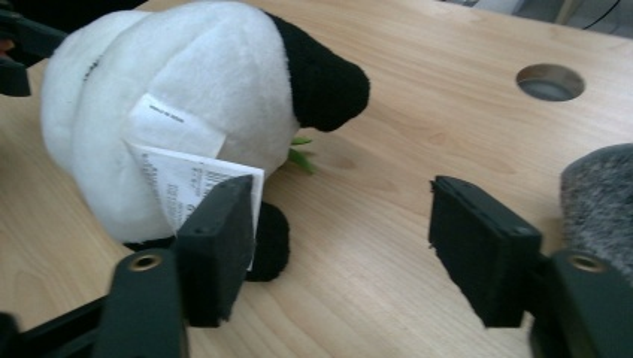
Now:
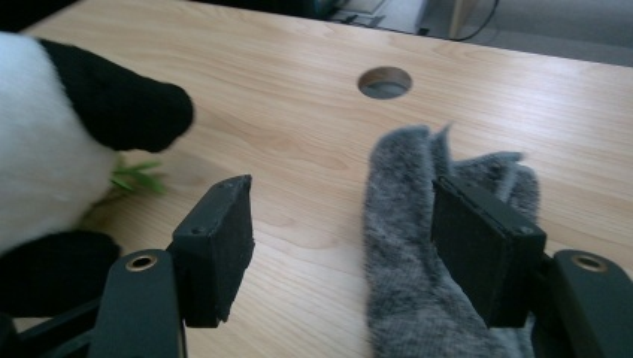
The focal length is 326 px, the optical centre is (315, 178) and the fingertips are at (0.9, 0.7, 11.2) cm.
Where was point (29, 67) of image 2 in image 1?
[271, 41]
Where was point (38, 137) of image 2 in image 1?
[269, 110]
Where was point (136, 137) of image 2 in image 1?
[324, 116]
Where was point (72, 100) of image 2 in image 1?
[291, 75]
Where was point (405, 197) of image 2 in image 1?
[625, 219]
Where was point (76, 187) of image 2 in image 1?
[275, 160]
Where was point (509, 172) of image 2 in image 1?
out of view
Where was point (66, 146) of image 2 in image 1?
[281, 120]
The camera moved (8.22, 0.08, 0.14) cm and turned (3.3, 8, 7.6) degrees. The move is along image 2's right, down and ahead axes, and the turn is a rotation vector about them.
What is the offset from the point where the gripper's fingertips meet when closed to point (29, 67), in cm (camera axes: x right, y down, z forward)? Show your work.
Match in image 1: (271, 41)
Lens distortion: small
Corrected for the turn = (271, 41) rotated by (-3.3, -8, -7.6) degrees = (208, 69)
Disparity in x = 208 - 29 = 179 px
Pixels from centre = 208 - 315 = -107 px
Depth = (focal length * move right - pixels from centre * move ahead) / disparity = (326 * 8.22 - (-107) * 0.14) / 179 = (2679.72 - (-14.98)) / 179 = 2694.7 / 179 = 15.1 cm
Right of the camera ~ -13.4 cm
Down from the camera ~ -5.2 cm
Offset = (right, down, depth) - fingertips = (-13.4, -5.2, 15.1) - (0.9, 0.7, 11.2) = (-14.3, -5.9, 3.9) cm
Between the fingers? no
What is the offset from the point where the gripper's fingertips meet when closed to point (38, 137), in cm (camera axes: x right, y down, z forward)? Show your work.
Match in image 1: (269, 110)
Lens distortion: small
Corrected for the turn = (269, 110) rotated by (-3.3, -8, -7.6) degrees = (214, 137)
Disparity in x = 214 - 38 = 176 px
Pixels from centre = 214 - 315 = -101 px
Depth = (focal length * move right - pixels from centre * move ahead) / disparity = (326 * 8.22 - (-101) * 0.14) / 176 = (2679.72 - (-14.14)) / 176 = 2693.86 / 176 = 15.3 cm
Right of the camera ~ -13.2 cm
Down from the camera ~ -1.9 cm
Offset = (right, down, depth) - fingertips = (-13.2, -1.9, 15.3) - (0.9, 0.7, 11.2) = (-14.1, -2.6, 4.1) cm
Between the fingers? no
